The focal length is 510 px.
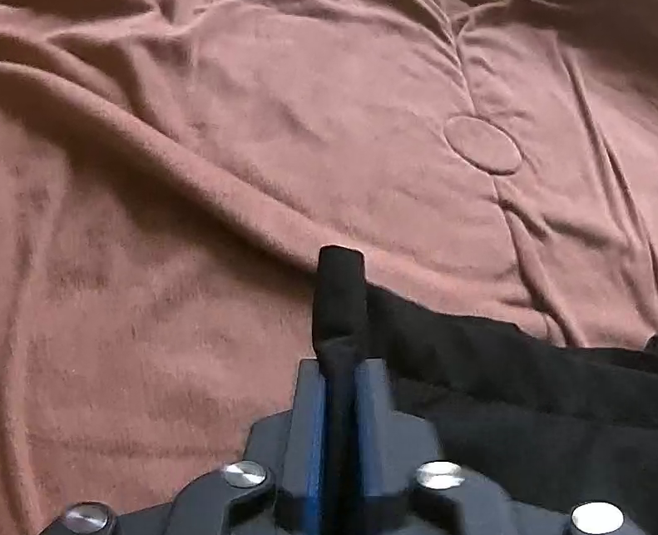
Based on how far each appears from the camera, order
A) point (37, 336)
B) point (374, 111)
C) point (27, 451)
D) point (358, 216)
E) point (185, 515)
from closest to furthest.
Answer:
point (185, 515), point (27, 451), point (37, 336), point (358, 216), point (374, 111)

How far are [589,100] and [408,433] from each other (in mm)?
390

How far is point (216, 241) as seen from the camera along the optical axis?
207 millimetres

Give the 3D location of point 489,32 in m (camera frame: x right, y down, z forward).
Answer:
(0.137, -0.199, 0.389)

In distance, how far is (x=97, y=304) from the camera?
179 mm

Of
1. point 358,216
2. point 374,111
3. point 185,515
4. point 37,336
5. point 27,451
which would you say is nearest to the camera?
point 185,515

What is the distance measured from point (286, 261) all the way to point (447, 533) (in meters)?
0.152

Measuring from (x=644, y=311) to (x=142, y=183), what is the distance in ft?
0.923

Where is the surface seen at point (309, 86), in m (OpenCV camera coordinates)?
(-0.012, -0.104, 0.284)

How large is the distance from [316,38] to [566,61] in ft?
0.807

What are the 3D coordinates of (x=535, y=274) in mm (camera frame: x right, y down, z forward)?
(107, 4, 252)

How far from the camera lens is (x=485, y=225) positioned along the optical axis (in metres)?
0.263

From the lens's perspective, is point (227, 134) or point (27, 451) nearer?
point (27, 451)

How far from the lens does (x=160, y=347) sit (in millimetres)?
178

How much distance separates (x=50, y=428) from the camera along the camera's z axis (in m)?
0.149

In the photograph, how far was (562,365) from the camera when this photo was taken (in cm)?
18.1

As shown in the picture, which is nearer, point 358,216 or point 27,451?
point 27,451

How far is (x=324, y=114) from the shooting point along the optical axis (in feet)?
0.899

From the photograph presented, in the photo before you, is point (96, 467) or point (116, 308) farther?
point (116, 308)

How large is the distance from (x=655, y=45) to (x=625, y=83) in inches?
4.22

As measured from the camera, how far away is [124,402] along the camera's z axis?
163 millimetres

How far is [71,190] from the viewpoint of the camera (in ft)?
0.652

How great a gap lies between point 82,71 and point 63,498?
204mm
